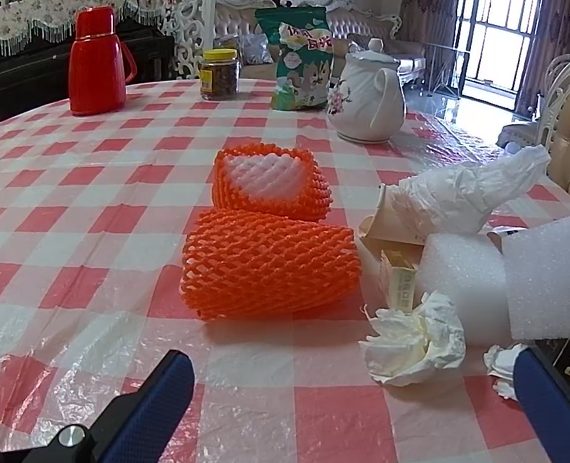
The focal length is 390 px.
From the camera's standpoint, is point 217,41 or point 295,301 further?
point 217,41

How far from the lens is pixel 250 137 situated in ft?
2.001

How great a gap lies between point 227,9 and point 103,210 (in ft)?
11.090

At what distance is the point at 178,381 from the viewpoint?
0.103 m

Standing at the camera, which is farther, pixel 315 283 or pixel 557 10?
pixel 557 10

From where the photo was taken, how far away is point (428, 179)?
0.901 ft

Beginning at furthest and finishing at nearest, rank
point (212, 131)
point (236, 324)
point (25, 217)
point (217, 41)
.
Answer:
point (217, 41), point (212, 131), point (25, 217), point (236, 324)

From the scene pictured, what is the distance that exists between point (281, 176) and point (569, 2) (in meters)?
5.451

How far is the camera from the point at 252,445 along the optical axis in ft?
0.627

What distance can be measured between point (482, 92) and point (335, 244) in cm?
579.5

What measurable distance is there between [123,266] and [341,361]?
209 mm

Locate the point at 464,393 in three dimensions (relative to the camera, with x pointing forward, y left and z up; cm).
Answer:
(21.4, -11.3, -10.5)

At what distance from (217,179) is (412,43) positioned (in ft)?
18.791

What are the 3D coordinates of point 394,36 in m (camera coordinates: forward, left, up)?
(5.223, -1.555, 3.016)

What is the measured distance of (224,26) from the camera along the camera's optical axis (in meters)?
3.059

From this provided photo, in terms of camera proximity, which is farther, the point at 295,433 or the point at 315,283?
the point at 315,283

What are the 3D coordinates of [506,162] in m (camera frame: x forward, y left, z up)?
(0.220, -0.144, 0.047)

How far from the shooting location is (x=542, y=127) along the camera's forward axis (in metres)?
0.831

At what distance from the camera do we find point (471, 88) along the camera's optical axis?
498.4 cm

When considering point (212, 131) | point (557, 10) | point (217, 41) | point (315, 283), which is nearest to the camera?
point (315, 283)

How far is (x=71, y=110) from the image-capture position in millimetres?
758

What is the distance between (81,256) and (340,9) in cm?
497.9

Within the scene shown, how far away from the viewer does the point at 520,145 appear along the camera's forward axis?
2.013 metres
